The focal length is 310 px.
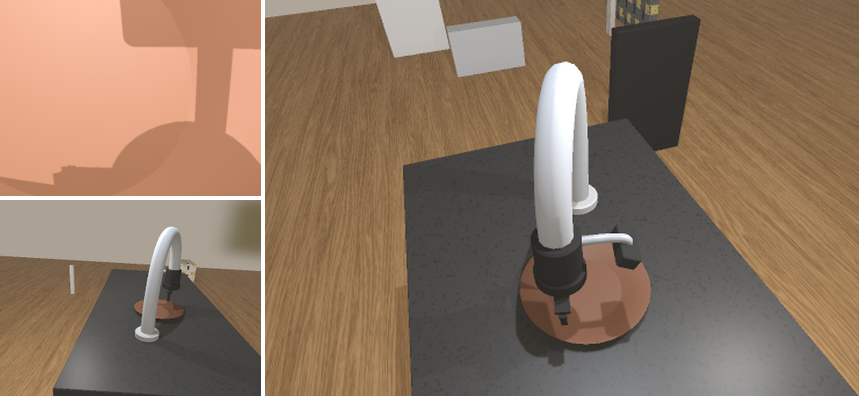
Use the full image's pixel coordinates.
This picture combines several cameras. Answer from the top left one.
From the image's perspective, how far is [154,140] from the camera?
0.165 metres

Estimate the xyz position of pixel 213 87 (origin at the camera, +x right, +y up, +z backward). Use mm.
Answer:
(40, 5, -150)

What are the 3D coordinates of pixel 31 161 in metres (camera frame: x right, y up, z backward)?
(-0.056, -0.036, -0.173)

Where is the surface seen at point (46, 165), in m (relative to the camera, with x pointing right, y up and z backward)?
(-0.047, -0.038, -0.174)

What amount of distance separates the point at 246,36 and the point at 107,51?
0.208 feet

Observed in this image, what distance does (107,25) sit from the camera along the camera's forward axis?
0.147 meters

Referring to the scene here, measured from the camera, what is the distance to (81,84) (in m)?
0.157

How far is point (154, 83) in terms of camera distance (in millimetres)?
154

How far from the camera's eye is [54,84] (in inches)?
6.20

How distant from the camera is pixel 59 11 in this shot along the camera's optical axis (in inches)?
5.73

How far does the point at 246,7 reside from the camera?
0.132 metres

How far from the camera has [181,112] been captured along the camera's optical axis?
15.9cm

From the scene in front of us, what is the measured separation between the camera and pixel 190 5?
0.139 m
